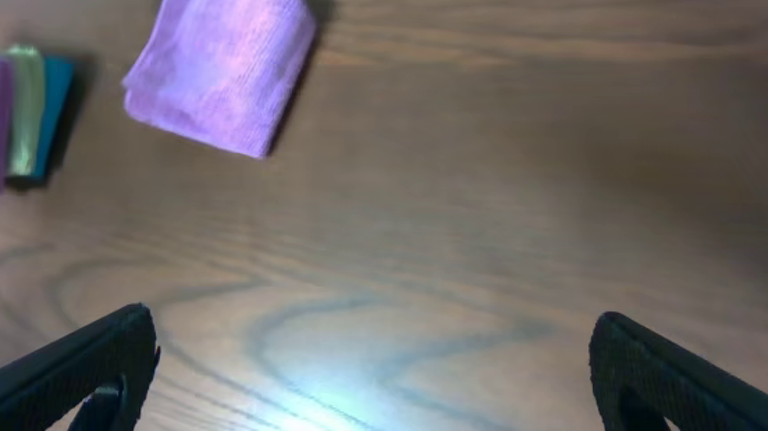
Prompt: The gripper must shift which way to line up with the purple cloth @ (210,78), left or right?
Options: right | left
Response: left

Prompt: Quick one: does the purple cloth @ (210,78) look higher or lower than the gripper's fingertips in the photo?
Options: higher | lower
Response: higher

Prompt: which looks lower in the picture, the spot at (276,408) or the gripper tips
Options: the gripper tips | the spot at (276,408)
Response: the spot at (276,408)

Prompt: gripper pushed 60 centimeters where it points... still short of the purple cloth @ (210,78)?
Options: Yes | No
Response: No

